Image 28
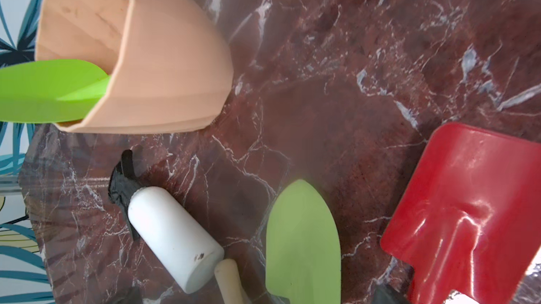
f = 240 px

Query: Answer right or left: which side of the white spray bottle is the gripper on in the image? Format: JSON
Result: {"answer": "right"}
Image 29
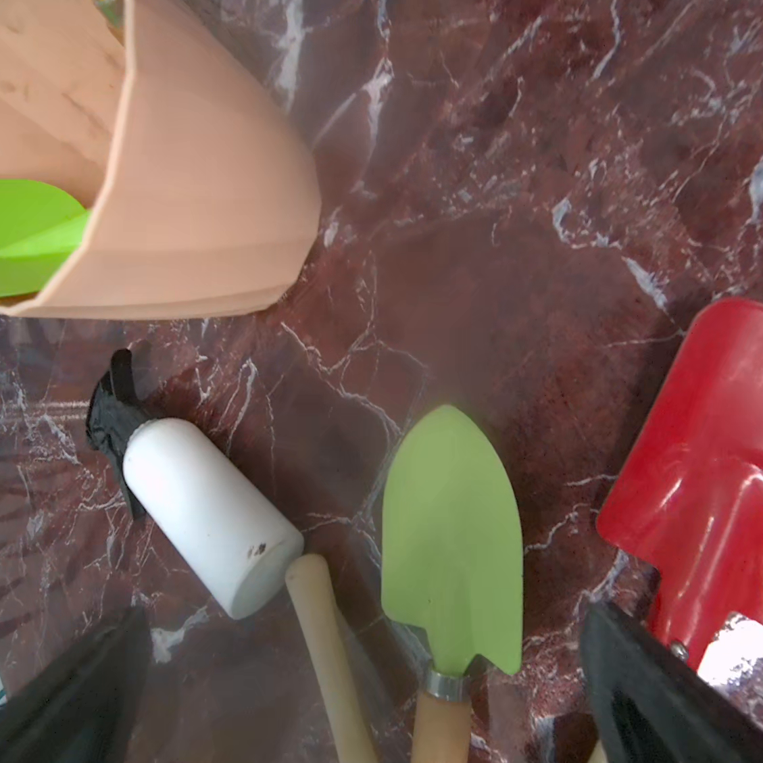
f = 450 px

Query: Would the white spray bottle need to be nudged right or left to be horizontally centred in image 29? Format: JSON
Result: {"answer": "right"}
